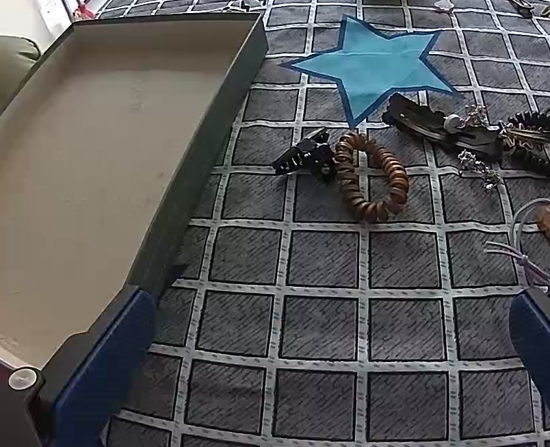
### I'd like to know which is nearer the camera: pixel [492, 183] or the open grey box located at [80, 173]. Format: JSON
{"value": "pixel [492, 183]"}

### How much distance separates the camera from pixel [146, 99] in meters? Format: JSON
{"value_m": 0.316}

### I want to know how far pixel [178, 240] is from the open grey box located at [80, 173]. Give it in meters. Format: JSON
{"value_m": 0.107}

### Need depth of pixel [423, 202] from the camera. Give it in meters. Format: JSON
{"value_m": 0.234}

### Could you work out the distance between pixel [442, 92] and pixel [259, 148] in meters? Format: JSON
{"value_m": 0.137}

